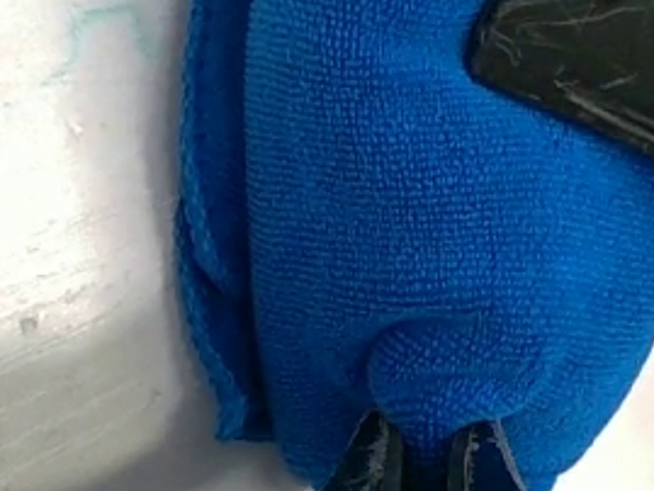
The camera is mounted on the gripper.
What's the range from the camera to the royal-blue soft cloth towel at column 392, row 59?
13.0 cm

What's the z-distance of the point at column 171, row 353 from the camera?
14.9 cm

